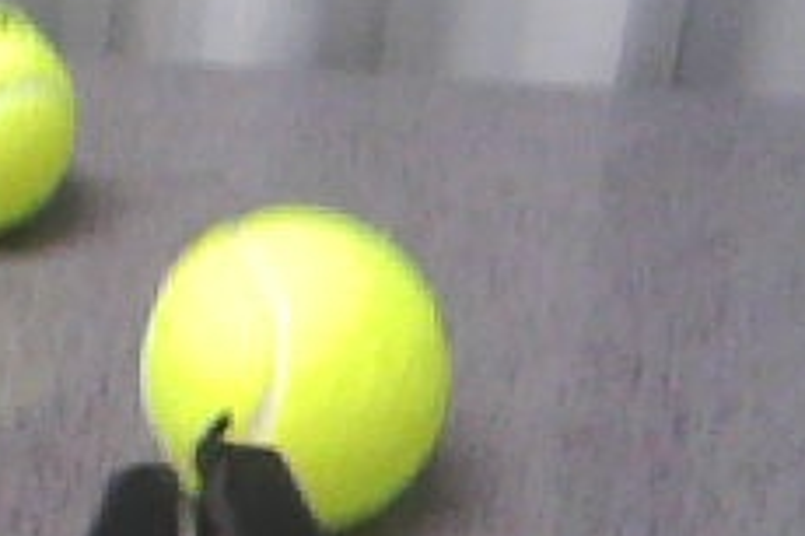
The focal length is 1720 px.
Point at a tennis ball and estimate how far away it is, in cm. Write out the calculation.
Position in the image: (299, 338)
Edge pixels: (150, 314), (445, 403)
Apparent size = √((445 − 150)² + (403 − 314)²) = 308 px
True size ≈ 6.6 cm
Distance from the camera = focal length × true size ÷ apparent size = 1720 × 6.6 ÷ 308 = 36.9 cm
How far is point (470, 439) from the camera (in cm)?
41.8
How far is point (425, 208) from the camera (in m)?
0.553
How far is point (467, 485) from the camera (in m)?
0.400
